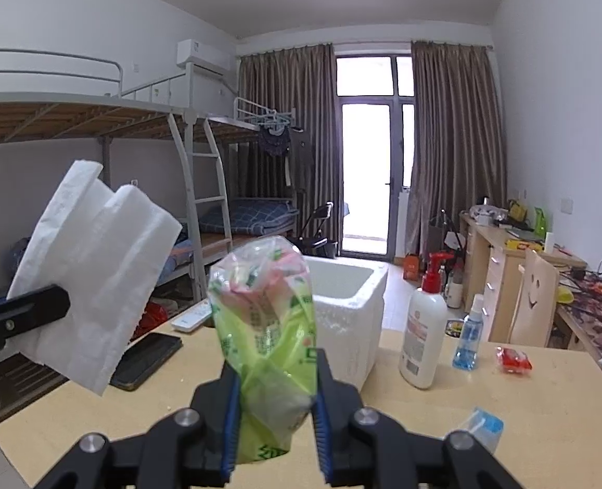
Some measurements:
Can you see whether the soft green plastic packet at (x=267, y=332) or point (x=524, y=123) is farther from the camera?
My answer is point (x=524, y=123).

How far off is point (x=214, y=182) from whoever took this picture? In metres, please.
3.83 m.

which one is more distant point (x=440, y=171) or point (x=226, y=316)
Point (x=440, y=171) sits farther back.

